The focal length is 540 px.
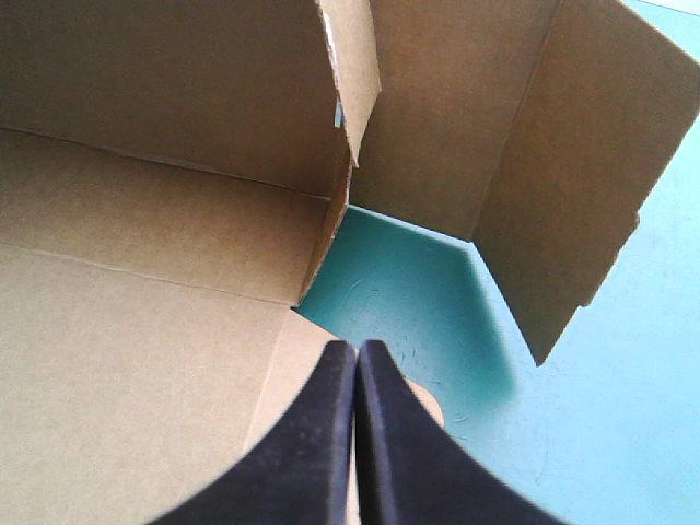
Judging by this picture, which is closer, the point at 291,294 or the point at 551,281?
the point at 551,281

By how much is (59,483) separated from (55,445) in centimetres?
1.9

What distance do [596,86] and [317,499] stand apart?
0.708 feet

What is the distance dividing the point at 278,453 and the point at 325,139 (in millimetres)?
281

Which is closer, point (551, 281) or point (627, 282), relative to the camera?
point (551, 281)

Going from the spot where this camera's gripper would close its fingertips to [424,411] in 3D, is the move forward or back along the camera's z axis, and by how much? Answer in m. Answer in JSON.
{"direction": "back", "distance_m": 0.033}

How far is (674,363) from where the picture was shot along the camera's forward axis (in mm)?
329

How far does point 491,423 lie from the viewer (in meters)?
0.30

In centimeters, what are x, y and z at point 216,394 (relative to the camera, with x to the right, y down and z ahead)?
(-7.0, 8.3, 28.8)

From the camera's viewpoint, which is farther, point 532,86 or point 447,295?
point 447,295

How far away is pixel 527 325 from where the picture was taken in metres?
0.31

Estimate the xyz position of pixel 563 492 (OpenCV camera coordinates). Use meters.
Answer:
(0.110, 0.130, 0.278)

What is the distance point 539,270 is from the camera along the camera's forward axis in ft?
0.95

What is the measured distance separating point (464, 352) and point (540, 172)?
0.377ft

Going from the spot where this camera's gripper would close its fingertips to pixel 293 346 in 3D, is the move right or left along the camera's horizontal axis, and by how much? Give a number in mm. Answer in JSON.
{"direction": "left", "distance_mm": 33}

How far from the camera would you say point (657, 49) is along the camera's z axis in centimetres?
19.3

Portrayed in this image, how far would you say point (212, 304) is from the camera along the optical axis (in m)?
0.32

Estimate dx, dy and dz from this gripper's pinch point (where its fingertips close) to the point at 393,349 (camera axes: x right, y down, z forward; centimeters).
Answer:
(2.5, 3.4, 19.5)

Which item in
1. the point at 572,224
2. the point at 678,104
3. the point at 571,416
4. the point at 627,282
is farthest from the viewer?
the point at 627,282

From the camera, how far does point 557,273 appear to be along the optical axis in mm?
271

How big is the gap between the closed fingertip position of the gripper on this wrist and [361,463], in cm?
2.7

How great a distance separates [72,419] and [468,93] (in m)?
0.26

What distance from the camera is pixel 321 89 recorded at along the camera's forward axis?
1.027 ft

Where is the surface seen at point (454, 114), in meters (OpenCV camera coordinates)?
(0.058, -0.068, 0.299)

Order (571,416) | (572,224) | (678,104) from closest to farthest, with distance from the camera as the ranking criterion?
(678,104)
(572,224)
(571,416)

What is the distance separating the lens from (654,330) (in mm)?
343

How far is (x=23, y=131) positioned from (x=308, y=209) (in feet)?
0.70
